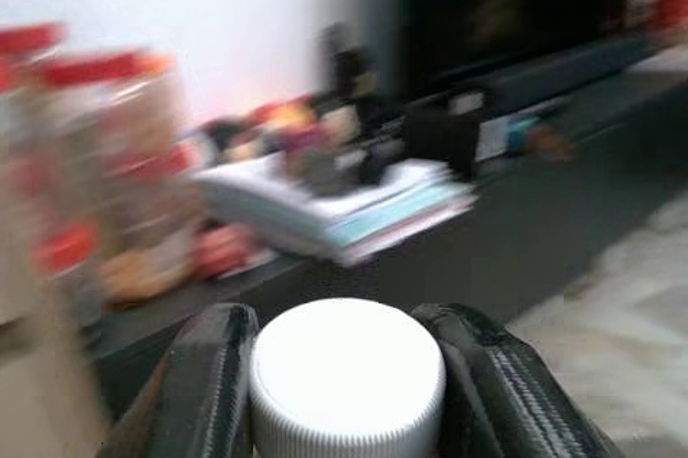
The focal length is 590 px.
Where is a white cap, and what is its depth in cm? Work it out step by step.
Pixel: (349, 374)
Endpoints: (252, 404), (440, 404)
Apparent size = 440 - 252 = 188 px
True size: about 2.4 cm
Distance = focal length * true size / apparent size = 590 * 2.4 / 188 = 7.5 cm
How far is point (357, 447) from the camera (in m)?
0.071
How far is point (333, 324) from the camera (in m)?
0.086
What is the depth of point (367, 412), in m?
0.073
